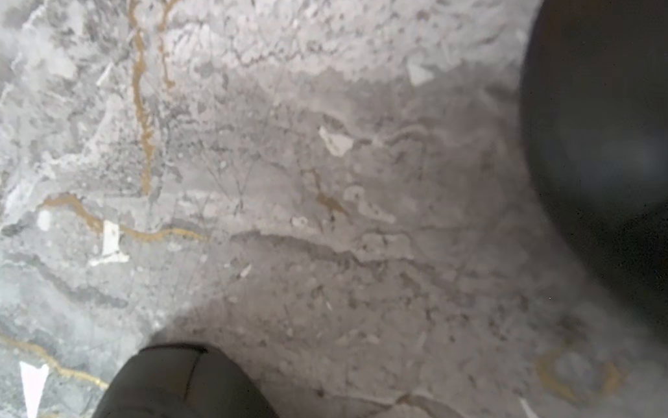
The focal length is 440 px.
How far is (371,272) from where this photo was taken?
0.320ft

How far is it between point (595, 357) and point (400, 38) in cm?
7.0

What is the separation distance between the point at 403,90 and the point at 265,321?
0.183ft

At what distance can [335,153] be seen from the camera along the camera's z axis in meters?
0.10

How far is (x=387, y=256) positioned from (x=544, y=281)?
30 mm

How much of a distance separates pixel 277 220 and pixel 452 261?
38 millimetres

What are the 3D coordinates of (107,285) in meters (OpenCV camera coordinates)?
(-0.059, 0.018, 0.103)

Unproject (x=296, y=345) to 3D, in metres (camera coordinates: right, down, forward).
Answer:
(-0.010, 0.030, 0.100)

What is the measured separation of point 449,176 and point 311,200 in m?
0.03

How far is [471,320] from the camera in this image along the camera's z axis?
0.318 ft

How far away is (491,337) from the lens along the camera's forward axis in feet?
0.32

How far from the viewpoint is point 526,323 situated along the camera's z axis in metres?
0.10

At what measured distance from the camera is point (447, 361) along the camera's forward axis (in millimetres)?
98

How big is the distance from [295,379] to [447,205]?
50 millimetres

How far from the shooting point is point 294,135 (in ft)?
0.31

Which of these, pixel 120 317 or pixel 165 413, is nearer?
pixel 165 413

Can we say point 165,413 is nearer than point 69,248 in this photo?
Yes

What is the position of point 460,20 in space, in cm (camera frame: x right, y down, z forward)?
(2.3, -3.3, 9.1)

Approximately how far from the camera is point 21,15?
0.320 feet

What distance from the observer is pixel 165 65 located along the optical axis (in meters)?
0.10
